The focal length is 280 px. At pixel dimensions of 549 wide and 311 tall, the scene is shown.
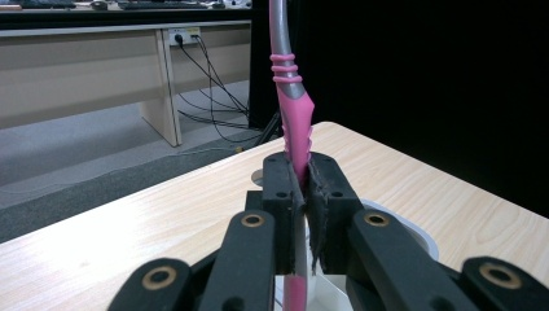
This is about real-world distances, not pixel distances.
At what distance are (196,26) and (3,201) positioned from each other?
119.9 cm

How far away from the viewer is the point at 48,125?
1852mm

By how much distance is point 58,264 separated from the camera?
0.290 metres

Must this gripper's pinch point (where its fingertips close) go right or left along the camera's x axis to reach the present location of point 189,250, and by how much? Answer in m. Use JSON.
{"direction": "left", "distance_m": 0.105}

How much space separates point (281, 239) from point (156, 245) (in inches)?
11.34

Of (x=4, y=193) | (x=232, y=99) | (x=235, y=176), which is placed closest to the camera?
(x=235, y=176)

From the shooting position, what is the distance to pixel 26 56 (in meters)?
1.092

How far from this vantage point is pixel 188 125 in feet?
6.434

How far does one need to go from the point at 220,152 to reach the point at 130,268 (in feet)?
4.679

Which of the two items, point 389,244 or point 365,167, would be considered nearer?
point 389,244

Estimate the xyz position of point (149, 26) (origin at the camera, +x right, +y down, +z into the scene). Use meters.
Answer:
(-0.581, -0.600, 1.296)

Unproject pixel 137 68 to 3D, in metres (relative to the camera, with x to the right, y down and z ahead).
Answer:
(-0.669, -0.429, 1.367)

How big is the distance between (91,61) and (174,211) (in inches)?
47.41

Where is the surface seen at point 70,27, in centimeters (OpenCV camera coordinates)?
(-81.5, -51.1, 111.3)

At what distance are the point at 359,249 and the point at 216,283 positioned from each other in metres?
0.033

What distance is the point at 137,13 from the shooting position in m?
1.247

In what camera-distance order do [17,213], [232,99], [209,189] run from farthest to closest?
[232,99], [17,213], [209,189]

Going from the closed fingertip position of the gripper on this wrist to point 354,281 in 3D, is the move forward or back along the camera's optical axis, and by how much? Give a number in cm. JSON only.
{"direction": "back", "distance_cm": 4.2}

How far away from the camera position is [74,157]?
156.8 cm

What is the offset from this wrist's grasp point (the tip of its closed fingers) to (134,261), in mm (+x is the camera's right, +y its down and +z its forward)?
(-160, 105, 186)

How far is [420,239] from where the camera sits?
0.202 metres

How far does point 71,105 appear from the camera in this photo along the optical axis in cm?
126.2

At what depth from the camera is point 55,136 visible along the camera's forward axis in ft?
5.693

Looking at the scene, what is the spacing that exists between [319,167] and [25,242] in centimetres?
37.3

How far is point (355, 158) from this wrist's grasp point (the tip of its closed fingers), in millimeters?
412

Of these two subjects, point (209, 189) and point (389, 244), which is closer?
point (389, 244)

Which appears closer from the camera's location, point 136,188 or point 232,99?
point 136,188
